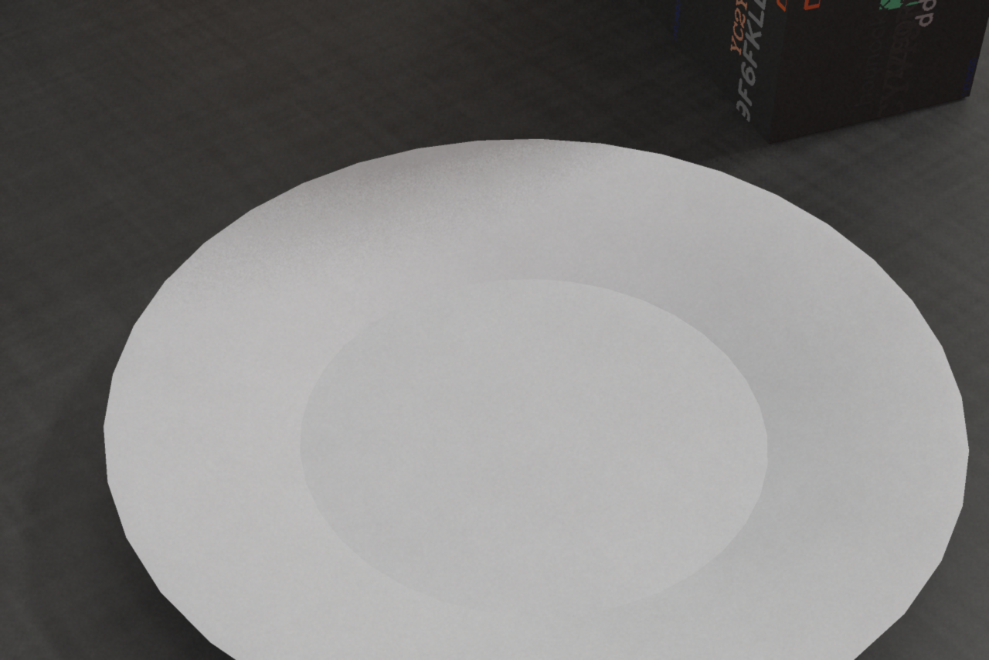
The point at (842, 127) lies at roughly 40.3 centimetres from the camera.
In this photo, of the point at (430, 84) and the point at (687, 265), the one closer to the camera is the point at (687, 265).
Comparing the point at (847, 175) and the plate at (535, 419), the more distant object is the point at (847, 175).
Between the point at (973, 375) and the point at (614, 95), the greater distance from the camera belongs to the point at (614, 95).
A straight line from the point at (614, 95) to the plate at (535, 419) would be 12.4 centimetres long.
